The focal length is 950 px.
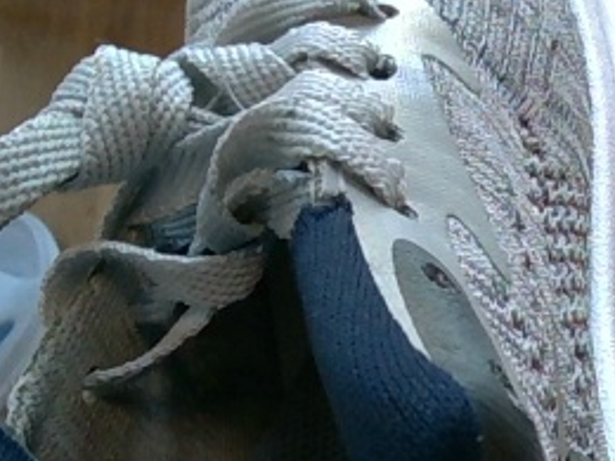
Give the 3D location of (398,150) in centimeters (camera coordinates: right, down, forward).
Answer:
(1.0, -0.9, 10.2)

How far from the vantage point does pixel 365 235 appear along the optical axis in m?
0.085

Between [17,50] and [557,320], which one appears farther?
[17,50]

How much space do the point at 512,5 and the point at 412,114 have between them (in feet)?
0.171

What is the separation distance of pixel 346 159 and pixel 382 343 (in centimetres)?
2.5

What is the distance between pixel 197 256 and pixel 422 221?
0.083 feet

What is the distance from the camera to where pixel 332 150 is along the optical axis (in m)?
0.092

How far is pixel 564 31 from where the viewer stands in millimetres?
155

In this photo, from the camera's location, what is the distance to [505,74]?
0.145 meters

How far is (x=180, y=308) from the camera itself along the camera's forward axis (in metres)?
0.109

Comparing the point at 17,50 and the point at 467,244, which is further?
the point at 17,50

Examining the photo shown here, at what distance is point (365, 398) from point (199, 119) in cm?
5.4

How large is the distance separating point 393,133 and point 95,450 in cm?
5.0

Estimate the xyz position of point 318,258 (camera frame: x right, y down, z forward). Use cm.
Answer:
(0.1, 0.3, 8.4)

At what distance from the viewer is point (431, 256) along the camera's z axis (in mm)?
89

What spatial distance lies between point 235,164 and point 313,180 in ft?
0.040

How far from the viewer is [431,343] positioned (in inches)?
2.92

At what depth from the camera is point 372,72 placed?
12.2 centimetres

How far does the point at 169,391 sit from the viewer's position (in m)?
0.112

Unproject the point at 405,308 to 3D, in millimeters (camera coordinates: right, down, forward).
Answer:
(8, 6, 77)
